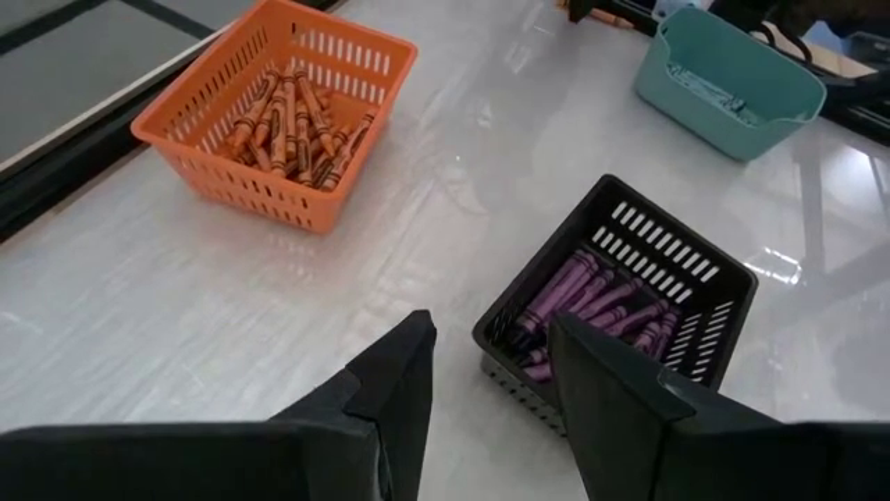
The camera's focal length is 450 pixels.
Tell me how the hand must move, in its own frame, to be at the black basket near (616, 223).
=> The gripper should go 10.4 centimetres right, 3.0 centimetres down and 20.0 centimetres forward.
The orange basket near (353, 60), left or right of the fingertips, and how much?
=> Something like 8.2 centimetres left.
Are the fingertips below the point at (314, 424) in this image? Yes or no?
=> No.
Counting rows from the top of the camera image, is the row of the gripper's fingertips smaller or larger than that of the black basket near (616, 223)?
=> The row number is larger for the gripper's fingertips.
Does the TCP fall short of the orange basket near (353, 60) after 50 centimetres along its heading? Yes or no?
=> No.
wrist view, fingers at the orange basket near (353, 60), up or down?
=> Move the hand up.
